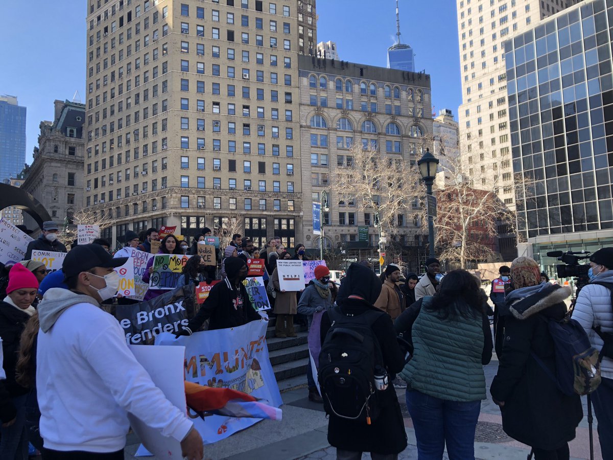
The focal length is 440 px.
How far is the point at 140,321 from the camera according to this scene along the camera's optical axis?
21.0 ft

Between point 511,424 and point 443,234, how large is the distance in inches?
1713

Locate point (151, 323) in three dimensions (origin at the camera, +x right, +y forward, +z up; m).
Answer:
(-2.26, 6.47, -1.37)

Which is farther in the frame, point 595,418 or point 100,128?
point 100,128

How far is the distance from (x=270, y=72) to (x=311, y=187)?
765 inches

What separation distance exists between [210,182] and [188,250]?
53.9m

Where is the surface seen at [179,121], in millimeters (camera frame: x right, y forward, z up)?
(-18600, 65000, 15905)

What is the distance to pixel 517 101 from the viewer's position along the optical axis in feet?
174

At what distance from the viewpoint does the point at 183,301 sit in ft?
22.4

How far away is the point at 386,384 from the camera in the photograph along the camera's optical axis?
10.6 feet

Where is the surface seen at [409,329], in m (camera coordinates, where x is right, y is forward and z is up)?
(0.94, 4.02, -0.91)

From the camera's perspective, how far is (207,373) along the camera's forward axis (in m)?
5.82

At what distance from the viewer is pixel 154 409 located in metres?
2.16

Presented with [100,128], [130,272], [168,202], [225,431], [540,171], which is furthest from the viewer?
[100,128]

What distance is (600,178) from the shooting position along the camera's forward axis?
4472 centimetres

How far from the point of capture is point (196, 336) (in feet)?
18.9

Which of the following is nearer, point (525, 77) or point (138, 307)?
point (138, 307)

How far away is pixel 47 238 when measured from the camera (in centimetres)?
830

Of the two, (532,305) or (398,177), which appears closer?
(532,305)

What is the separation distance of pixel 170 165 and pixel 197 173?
3.94 meters

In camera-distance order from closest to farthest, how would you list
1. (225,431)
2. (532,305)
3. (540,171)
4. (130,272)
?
(532,305), (225,431), (130,272), (540,171)

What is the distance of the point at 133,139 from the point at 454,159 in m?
49.6

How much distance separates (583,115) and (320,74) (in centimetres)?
4005
